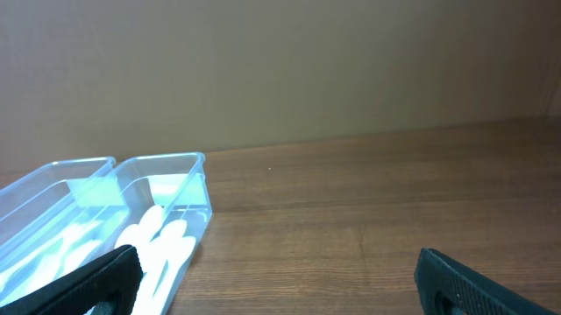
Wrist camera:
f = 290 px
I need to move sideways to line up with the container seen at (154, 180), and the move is nineteen centimetres left.
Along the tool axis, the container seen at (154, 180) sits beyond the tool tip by thirty-one centimetres.
